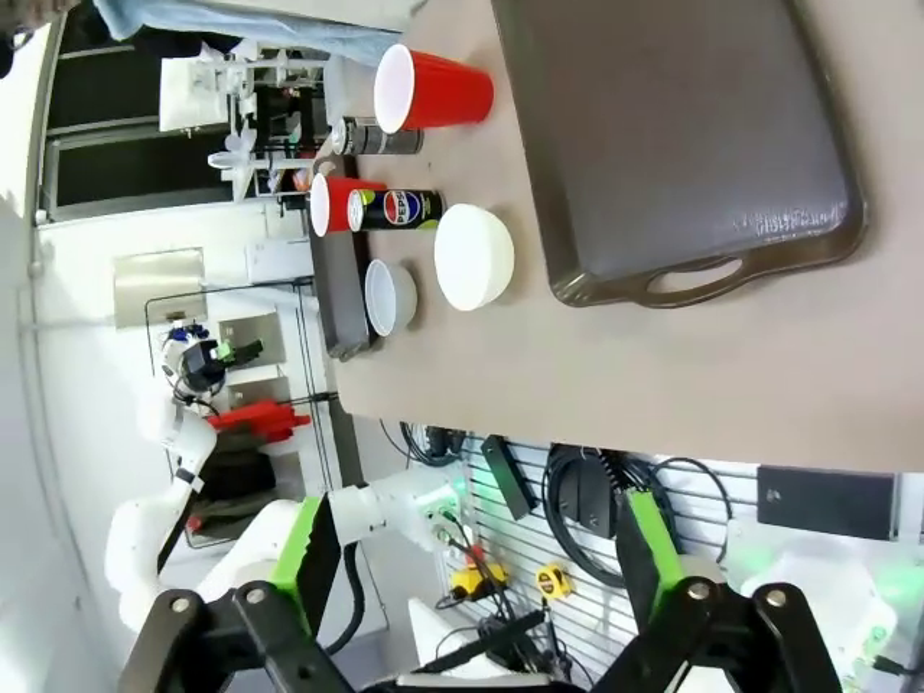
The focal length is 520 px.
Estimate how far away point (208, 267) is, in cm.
346.3
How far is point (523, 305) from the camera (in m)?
0.543
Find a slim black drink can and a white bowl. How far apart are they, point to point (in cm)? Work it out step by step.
Slim black drink can: at (377, 210), depth ~ 60.0 cm
White bowl: at (390, 285), depth ~ 72.0 cm
Offset in the image plane ~ 7.4 cm
Depth offset = 72.0 - 60.0 = 12.0 cm
Distance = sqrt(offset in the image plane**2 + depth offset**2) = sqrt(7.4**2 + 12.0**2) = 14.1 cm
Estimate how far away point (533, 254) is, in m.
0.516
